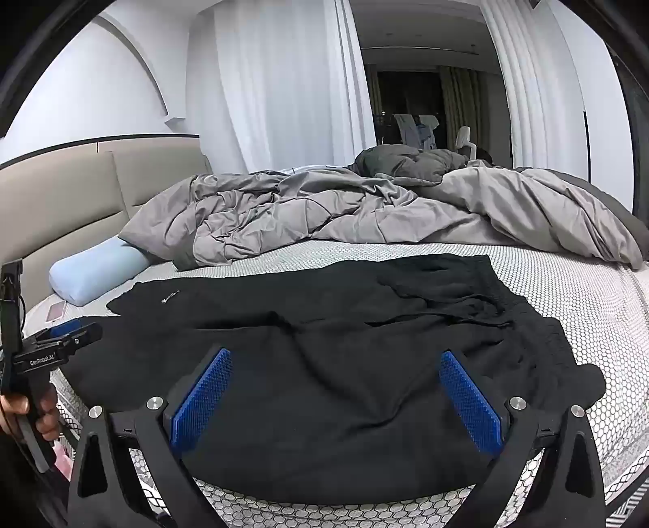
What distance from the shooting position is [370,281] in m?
0.431

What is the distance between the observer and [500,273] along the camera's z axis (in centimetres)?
41.4

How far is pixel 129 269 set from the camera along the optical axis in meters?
0.734

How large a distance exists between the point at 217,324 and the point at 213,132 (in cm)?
215.4

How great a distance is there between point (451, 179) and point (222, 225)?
76.5 cm

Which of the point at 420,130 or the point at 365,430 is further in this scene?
the point at 420,130

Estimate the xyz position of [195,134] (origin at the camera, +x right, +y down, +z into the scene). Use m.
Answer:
(-1.256, -1.303, 1.742)

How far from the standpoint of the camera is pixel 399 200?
694 millimetres

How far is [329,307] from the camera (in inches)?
14.51

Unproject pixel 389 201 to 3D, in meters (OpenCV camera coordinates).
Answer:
(0.163, -0.227, 0.710)

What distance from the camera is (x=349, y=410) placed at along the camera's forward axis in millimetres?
190

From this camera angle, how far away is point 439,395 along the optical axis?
0.182m

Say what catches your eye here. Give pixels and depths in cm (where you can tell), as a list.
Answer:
- pale blue pillow (93, 271)
- honeycomb-patterned mattress (588, 308)
- grey duvet (365, 210): 73.2 cm

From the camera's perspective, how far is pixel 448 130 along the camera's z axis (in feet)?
10.180

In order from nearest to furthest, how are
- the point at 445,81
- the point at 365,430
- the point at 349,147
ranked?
1. the point at 365,430
2. the point at 349,147
3. the point at 445,81

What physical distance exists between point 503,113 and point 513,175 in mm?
3463

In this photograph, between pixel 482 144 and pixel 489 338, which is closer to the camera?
pixel 489 338

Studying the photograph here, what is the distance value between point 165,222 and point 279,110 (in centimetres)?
136.9
